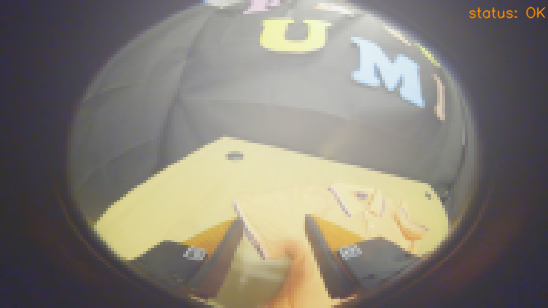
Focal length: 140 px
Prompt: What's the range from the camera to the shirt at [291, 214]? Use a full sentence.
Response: From the lens, the shirt at [291, 214] is about 237 mm away.

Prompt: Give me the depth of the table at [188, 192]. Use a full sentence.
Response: The table at [188, 192] appears at a camera distance of 239 mm.

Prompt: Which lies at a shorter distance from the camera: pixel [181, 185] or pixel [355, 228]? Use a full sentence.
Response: Of pixel [181, 185] and pixel [355, 228], the lower depth value goes to pixel [355, 228].

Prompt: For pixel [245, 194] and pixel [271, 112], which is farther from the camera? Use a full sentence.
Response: From the camera's viewpoint, the farther of pixel [245, 194] and pixel [271, 112] is pixel [271, 112].

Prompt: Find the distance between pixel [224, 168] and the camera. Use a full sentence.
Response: The camera's distance to pixel [224, 168] comes out to 348 mm.

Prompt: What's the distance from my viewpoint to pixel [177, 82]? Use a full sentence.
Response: The depth at pixel [177, 82] is 546 mm.

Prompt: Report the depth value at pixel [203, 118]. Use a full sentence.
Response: Pixel [203, 118] sits 632 mm from the camera.

